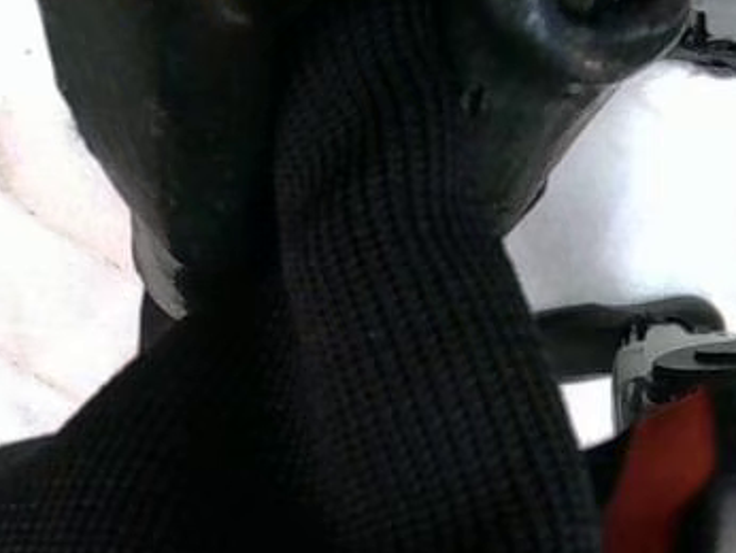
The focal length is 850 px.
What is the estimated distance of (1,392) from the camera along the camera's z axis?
0.792 meters

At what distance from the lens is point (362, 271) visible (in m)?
0.057

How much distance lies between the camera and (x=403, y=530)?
0.178 ft

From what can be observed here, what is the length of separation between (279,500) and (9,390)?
2.670ft

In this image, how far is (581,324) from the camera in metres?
0.716

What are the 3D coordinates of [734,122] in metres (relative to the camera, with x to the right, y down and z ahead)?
(0.287, -0.119, 0.734)

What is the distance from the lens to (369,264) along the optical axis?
0.186 feet

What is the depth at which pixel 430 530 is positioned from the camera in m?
0.054

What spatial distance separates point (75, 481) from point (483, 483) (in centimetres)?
3.0

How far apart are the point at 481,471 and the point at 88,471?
2.9 centimetres

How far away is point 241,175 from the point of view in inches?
2.61

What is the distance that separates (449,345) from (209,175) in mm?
24

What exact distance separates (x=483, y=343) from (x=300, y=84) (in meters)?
0.022

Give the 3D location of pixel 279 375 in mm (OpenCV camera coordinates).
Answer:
(-7, 7, 63)

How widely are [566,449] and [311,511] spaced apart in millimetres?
17

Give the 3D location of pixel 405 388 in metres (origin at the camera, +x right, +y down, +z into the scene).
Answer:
(0.002, 0.007, 0.055)

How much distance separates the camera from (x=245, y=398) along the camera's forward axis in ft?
0.206

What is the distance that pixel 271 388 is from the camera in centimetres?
6.3
